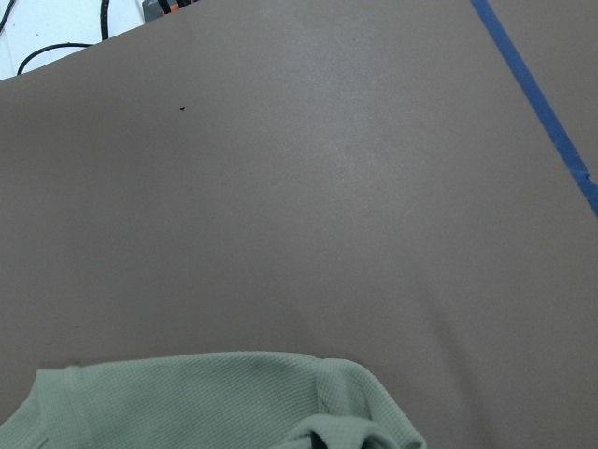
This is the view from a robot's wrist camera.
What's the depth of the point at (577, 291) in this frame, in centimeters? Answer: 24.3 cm.
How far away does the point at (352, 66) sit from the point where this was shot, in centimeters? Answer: 29.6 cm.
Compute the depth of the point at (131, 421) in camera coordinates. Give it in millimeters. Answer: 252 mm.
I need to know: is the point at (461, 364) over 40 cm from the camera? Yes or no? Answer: No.
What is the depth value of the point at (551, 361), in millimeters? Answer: 236 mm.
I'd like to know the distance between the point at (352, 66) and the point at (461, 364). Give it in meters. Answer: 0.201 m.
